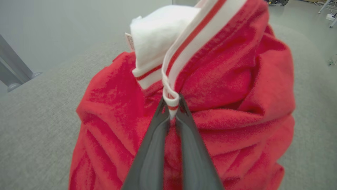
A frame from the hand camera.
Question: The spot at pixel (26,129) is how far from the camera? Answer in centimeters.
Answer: The distance from the camera to the spot at pixel (26,129) is 13.9 cm.

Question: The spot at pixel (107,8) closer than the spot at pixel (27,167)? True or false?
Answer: False

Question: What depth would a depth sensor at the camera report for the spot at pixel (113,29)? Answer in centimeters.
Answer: Measured from the camera, the spot at pixel (113,29) is 63.2 cm away.

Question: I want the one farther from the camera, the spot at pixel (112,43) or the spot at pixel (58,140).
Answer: Between the spot at pixel (112,43) and the spot at pixel (58,140), the more distant from the lens is the spot at pixel (112,43).

